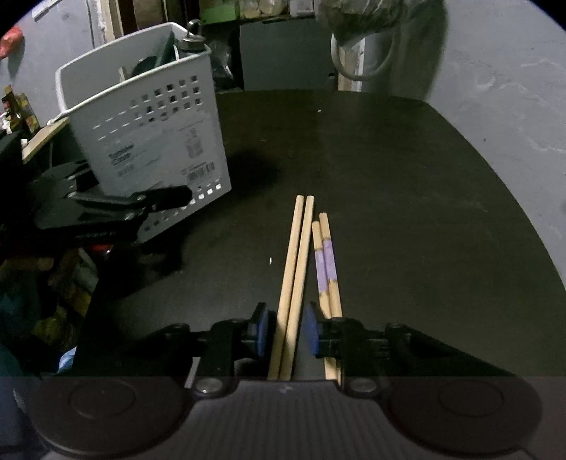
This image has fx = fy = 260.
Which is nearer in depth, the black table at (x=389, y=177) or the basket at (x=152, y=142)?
The basket, it seems.
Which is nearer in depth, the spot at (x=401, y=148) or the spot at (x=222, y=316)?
The spot at (x=222, y=316), it seems.
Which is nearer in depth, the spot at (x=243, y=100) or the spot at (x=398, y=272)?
The spot at (x=398, y=272), it seems.
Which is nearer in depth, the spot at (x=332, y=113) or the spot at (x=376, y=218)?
The spot at (x=376, y=218), it seems.
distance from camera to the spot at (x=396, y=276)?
18.8 cm or so.
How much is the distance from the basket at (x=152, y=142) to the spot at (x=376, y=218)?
About 19.5 cm, straight-line.
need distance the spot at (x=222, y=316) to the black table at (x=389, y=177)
Roughly 21.9 cm in a straight line.
